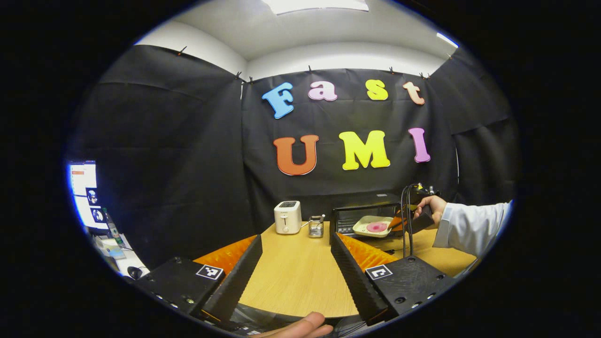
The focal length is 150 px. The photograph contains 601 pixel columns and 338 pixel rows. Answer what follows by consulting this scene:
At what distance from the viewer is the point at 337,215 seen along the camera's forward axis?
0.550m

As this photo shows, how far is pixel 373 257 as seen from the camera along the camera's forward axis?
88 millimetres

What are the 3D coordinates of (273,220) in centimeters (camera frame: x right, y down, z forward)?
(-18.6, 41.3, 105.1)

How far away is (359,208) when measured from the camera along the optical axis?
530mm

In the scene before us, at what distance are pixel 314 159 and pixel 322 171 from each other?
100 mm

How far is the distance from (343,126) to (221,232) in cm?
115.8

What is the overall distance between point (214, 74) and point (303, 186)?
1158 millimetres

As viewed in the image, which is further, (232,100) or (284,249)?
(232,100)

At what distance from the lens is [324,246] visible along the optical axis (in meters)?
0.560

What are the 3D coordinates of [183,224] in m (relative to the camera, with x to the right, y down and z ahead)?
(-0.635, 0.329, 0.593)

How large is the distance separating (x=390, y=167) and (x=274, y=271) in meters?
0.989

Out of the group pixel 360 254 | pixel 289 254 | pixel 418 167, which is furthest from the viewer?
pixel 418 167

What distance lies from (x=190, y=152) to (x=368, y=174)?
44.29 inches

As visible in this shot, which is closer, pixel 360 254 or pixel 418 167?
pixel 360 254

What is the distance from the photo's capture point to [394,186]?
0.900 m

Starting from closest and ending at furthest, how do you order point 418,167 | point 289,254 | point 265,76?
point 289,254
point 418,167
point 265,76

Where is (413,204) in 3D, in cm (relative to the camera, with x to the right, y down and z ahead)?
(32.5, 10.6, 32.6)

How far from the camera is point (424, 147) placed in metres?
0.841

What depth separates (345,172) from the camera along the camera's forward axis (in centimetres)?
97.7

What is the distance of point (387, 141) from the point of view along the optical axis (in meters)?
0.935

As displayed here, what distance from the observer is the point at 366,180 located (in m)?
0.946

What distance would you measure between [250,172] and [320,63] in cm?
124.1

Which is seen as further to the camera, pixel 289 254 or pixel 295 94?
pixel 295 94
